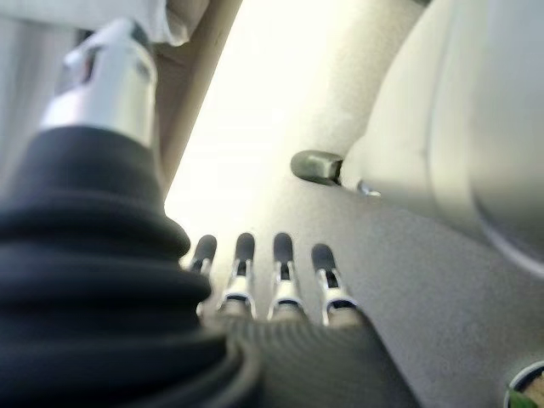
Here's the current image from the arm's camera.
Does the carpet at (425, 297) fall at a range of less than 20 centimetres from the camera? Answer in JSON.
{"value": false}
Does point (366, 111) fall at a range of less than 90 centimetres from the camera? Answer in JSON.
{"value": true}
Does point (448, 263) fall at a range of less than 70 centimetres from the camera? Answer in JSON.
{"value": true}
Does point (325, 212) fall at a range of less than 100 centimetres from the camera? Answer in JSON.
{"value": true}
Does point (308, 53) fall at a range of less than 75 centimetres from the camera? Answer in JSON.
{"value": true}
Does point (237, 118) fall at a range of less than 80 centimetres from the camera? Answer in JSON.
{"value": true}
